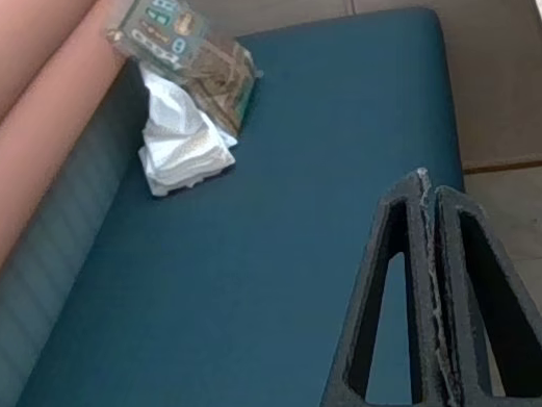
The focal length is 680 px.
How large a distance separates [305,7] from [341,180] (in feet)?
2.348

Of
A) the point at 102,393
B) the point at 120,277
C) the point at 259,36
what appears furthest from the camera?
the point at 259,36

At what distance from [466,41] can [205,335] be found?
3.500ft

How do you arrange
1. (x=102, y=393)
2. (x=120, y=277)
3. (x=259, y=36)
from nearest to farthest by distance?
(x=102, y=393) → (x=120, y=277) → (x=259, y=36)

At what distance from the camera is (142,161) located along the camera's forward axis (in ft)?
3.880

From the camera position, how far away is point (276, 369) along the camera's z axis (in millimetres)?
771

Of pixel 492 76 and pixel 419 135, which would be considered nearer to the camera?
pixel 419 135

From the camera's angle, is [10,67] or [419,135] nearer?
[10,67]

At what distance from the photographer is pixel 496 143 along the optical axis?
1725mm

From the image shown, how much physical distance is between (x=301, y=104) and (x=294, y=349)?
1.918 ft

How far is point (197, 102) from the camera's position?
117.3 cm

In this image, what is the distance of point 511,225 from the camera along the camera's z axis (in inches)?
60.94

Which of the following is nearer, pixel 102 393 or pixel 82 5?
pixel 102 393

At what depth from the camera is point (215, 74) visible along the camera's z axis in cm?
121.8

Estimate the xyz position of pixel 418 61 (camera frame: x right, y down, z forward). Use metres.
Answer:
(0.288, -0.274, 1.281)

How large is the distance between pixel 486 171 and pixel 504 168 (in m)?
0.053

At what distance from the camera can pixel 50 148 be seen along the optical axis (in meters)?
0.916

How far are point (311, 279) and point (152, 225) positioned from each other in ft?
1.009

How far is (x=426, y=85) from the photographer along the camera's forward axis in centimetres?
121.1

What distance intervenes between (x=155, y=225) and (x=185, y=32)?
0.368m

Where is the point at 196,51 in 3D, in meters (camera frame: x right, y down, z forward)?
(-0.123, -0.263, 1.205)

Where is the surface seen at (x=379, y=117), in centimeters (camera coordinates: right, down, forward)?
(19.0, -14.9, 115.1)

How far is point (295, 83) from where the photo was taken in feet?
4.348
